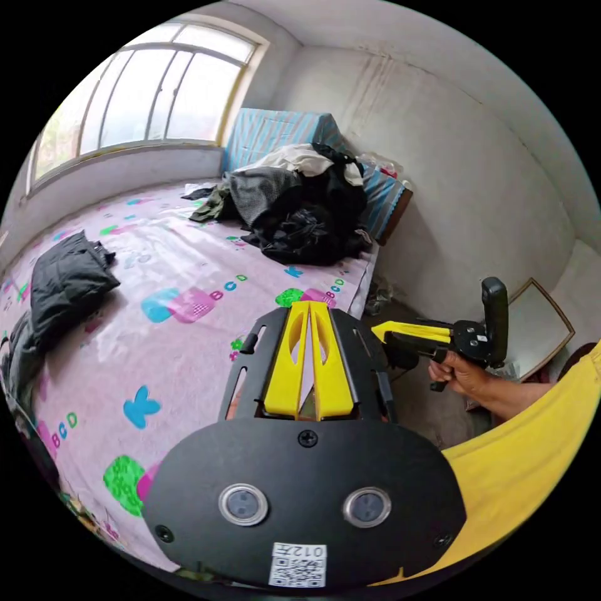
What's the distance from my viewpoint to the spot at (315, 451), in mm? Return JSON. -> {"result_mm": 43}
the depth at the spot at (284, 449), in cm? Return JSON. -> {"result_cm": 4.3}
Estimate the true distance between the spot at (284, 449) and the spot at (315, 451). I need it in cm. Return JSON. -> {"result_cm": 0.9}
